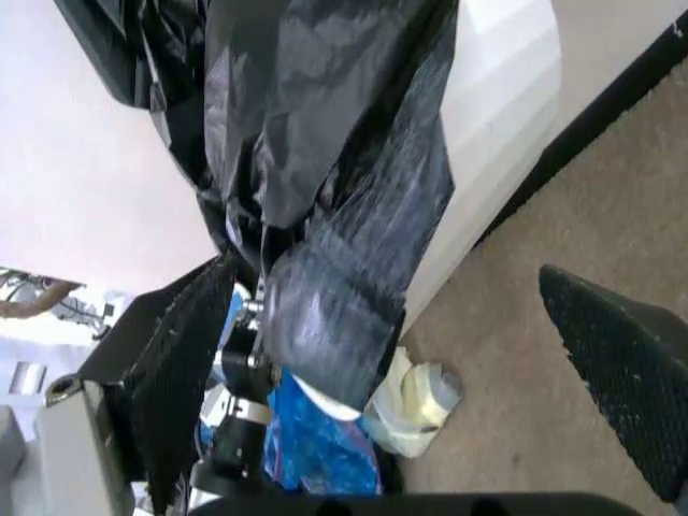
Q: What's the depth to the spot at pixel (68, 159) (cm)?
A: 48.2 cm, roughly.
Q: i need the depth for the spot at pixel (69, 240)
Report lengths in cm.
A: Looks like 59.2 cm.
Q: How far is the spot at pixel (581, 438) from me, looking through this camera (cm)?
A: I'd say 49.2 cm.
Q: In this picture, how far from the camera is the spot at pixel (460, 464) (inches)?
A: 26.0 in.
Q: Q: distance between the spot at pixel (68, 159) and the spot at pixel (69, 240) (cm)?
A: Straight line: 15.8 cm.
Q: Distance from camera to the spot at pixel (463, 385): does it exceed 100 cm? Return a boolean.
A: False
